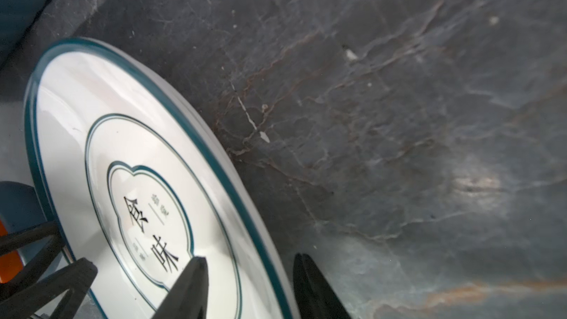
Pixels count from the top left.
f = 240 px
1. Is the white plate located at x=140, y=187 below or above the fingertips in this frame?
above
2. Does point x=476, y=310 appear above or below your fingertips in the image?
below
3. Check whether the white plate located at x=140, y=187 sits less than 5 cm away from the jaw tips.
no
